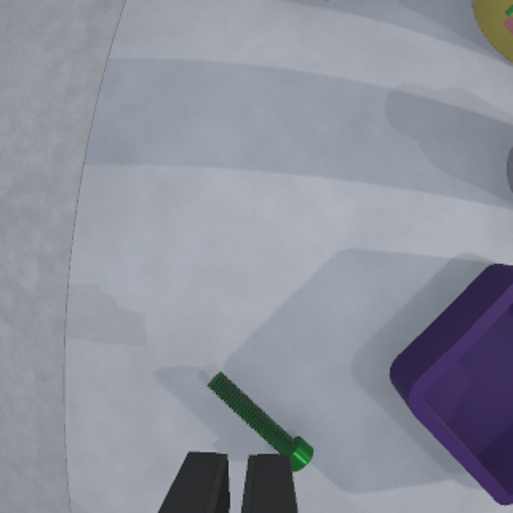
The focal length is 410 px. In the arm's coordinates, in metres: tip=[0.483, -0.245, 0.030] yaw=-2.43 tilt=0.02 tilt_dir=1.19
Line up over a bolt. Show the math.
Bolt: at (262, 422)
Where the gripper would land: (263, 355)
Error right in the picture: about 0.000 m
Error up in the picture: about -0.034 m
Picture right, in the arm's axes = (cos(yaw), sin(yaw)) = (cos(-2.43), sin(-2.43)) = (-0.757, -0.653)
Picture up, in the arm's axes = (-sin(yaw), cos(yaw)) = (0.653, -0.757)
Move = error right * picture right + error up * picture up = 0.000 * (-0.757, -0.653) + (-0.034) * (0.653, -0.757) = (-0.022, 0.026) m
New position = tip + move = (0.483, -0.245) + (-0.022, 0.026) = (0.461, -0.219) m
Length of the move = sqrt((-0.022)^2 + 0.026^2) = 0.034 m
Lined up before the move (within 0.02 m)? 0.034 >= 0.02, so no
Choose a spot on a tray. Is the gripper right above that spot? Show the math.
Tray: at (504, 381)
Where the gripper would land: (263, 355)
Error right in the picture: about 0.144 m
Error up in the picture: about -0.016 m
Picture right, in the arm's axes = (cos(yaw), sin(yaw)) = (cos(-2.43), sin(-2.43)) = (-0.757, -0.653)
Picture up, in the arm's axes = (-sin(yaw), cos(yaw)) = (0.653, -0.757)
Move = error right * picture right + error up * picture up = 0.144 * (-0.757, -0.653) + (-0.016) * (0.653, -0.757) = (-0.119, -0.082) m
New position = tip + move = (0.483, -0.245) + (-0.119, -0.082) = (0.364, -0.327) m
Length of the move = sqrt((-0.119)^2 + (-0.082)^2) = 0.145 m
Lined up (within 0.02 m)? 0.145 >= 0.02, so no
